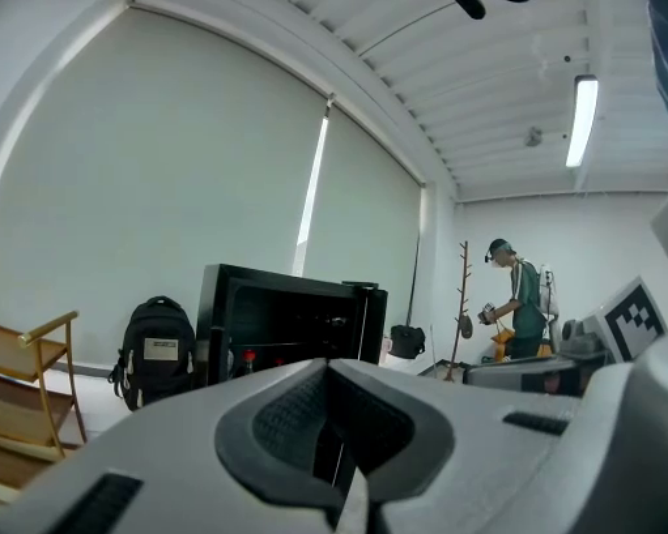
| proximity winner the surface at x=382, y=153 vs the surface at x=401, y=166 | The surface at x=382, y=153. |
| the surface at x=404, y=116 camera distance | 1.75 m. |
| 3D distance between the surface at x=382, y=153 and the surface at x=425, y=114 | 0.69 m. |
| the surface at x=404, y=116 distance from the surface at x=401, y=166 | 0.61 m. |
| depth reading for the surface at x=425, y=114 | 1.74 m. |
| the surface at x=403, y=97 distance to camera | 1.59 m. |
